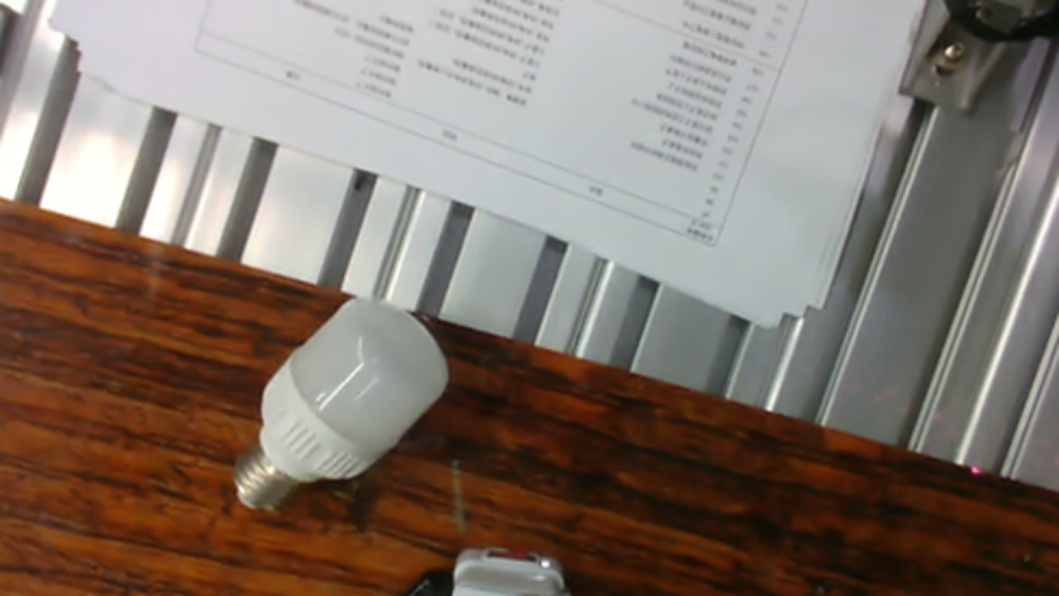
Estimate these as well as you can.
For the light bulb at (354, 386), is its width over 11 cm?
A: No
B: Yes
A
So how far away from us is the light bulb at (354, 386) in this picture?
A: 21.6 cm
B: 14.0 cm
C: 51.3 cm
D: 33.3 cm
D
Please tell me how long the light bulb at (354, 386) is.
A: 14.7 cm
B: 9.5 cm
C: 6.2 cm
B
